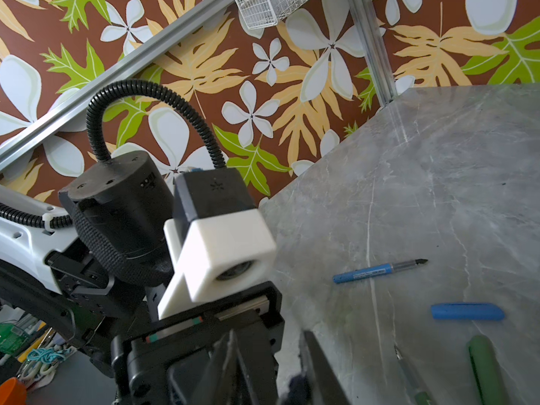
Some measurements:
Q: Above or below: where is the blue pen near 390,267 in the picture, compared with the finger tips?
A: above
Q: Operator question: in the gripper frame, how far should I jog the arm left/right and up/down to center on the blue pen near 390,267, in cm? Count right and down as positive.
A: [16.9, 13.3]
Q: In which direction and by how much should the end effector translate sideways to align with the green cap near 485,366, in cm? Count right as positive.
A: 19.2
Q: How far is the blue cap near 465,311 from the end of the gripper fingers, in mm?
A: 262
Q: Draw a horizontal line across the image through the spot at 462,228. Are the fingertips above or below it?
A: below
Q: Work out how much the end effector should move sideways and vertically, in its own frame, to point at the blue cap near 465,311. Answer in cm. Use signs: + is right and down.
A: [20.3, 11.7]
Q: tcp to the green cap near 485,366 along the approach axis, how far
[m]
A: 0.070
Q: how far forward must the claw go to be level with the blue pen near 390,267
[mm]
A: 196
